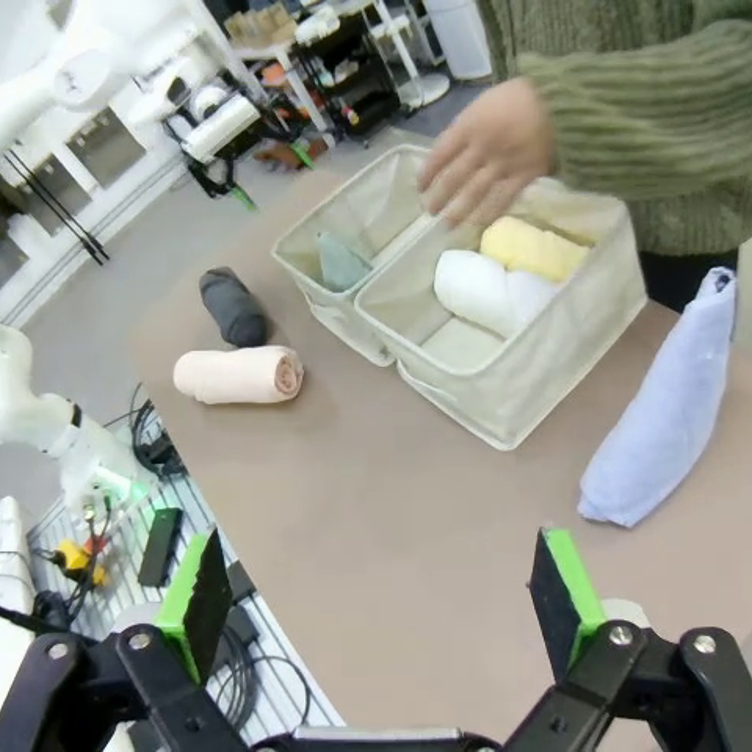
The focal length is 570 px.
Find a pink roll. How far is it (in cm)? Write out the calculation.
Position in the image: (253, 375)
Opposite edges: (238, 350), (238, 401)
Size in the image = 401 - 350 = 51 px
True size ≈ 7.5 cm
Distance from the camera = focal length · true size / size in the image = 570 · 7.5 / 51 = 83.8 cm
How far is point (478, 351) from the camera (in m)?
0.717
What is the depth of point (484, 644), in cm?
51.1
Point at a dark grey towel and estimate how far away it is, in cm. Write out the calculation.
Position in the image: (229, 301)
Opposite edges: (215, 319), (254, 298)
Size in the image = √((254 - 215)² + (319 - 298)²) = 44 px
True size ≈ 7.2 cm
Distance from the camera = focal length · true size / size in the image = 570 · 7.2 / 44 = 93.3 cm
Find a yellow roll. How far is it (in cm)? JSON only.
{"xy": [520, 246], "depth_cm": 68.7}
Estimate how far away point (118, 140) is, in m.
3.718
